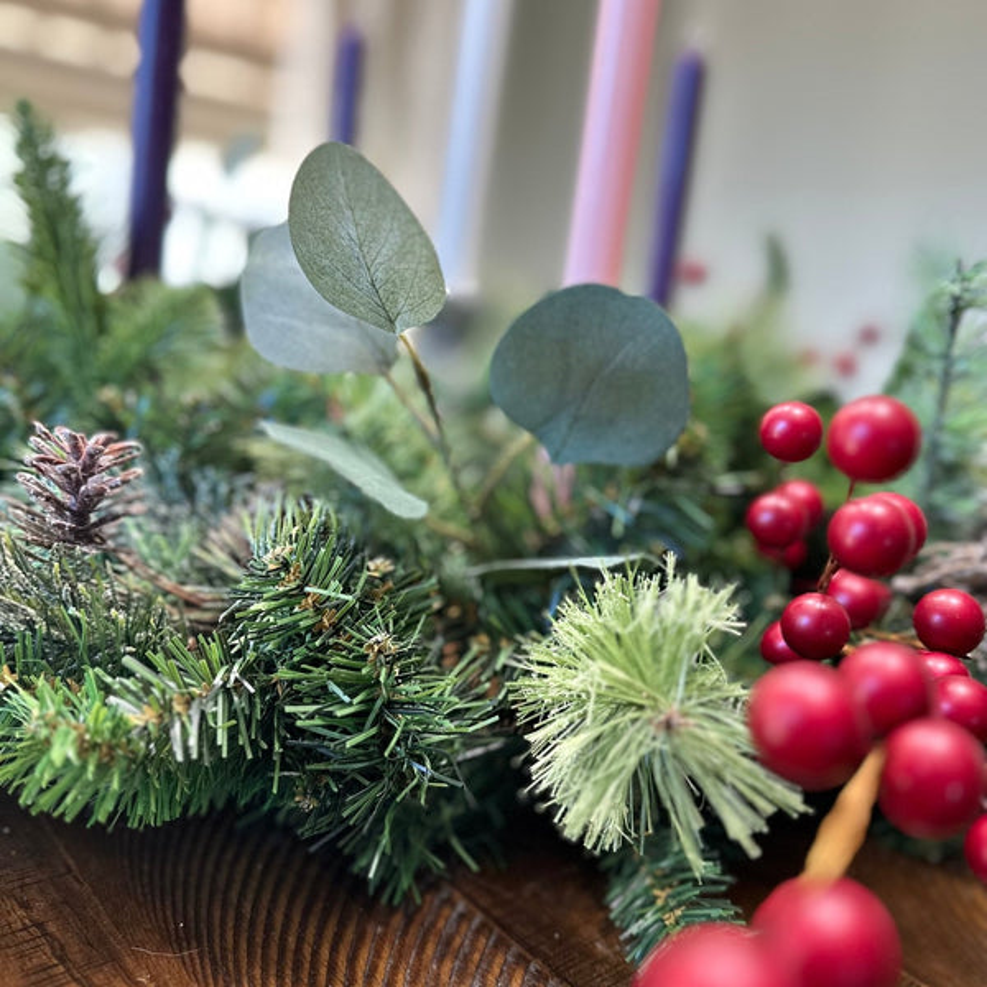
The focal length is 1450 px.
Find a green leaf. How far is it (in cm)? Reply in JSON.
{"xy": [594, 377], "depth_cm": 46.9}
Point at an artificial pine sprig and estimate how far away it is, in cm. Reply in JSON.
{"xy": [642, 718], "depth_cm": 37.1}
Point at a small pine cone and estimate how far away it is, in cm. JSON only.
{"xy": [74, 487], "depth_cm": 42.4}
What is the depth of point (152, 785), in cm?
39.3
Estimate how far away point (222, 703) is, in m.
0.398
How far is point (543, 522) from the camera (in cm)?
55.8
